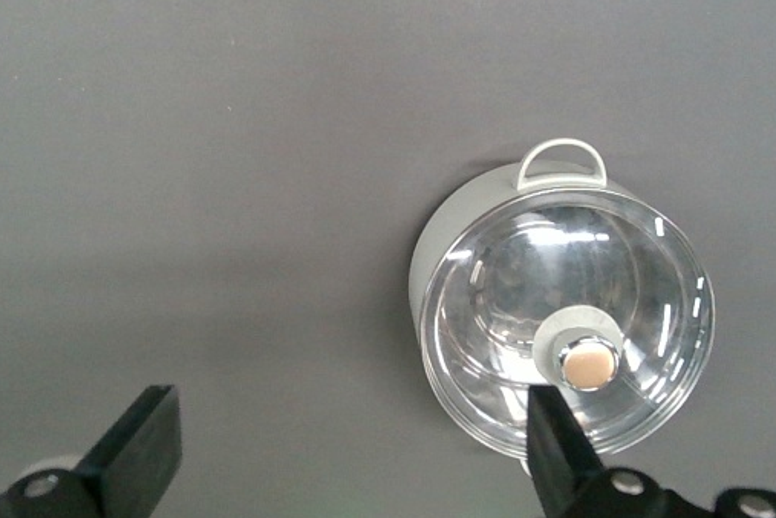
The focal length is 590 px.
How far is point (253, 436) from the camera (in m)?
0.647
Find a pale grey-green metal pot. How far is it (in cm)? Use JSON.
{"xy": [499, 264], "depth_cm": 58.1}
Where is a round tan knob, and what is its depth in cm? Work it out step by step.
Position in the image: (590, 363)
Endpoints: (564, 376), (616, 350)
Span in pixels = sqrt((616 - 564)**2 + (376 - 350)**2) = 58 px
Real span ~ 4.3 cm
Distance = focal length * real span / span in pixels = 590 * 4.3 / 58 = 43.7 cm
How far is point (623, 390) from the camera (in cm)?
49.9
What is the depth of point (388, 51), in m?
0.561
